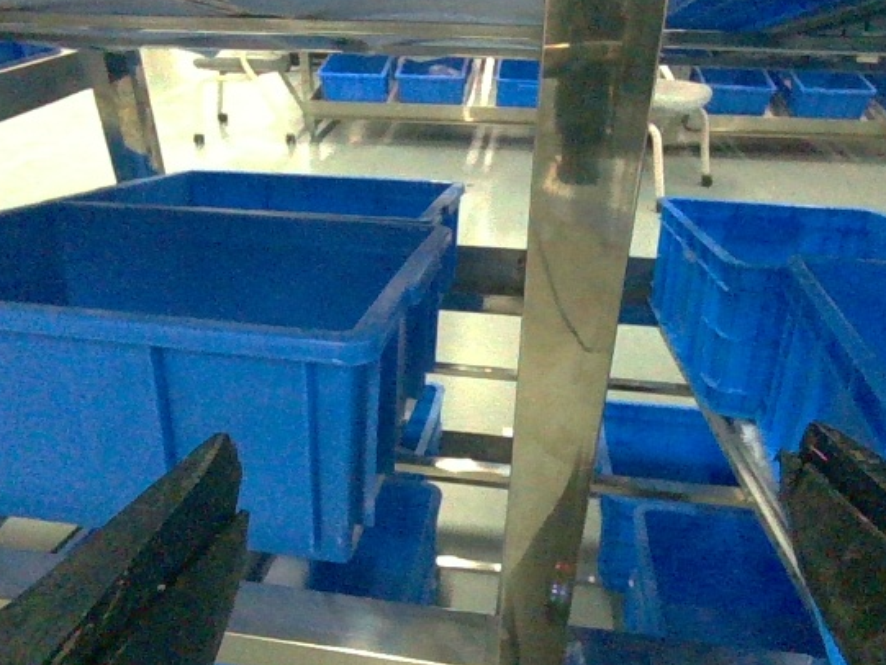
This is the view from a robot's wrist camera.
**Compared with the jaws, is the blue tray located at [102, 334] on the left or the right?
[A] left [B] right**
A

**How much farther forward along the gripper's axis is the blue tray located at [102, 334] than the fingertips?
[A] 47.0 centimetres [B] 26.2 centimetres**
B

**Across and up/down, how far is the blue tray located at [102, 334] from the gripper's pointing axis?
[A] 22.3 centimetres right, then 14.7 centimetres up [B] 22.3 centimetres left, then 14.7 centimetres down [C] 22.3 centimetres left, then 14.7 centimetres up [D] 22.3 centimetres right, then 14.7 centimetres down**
B

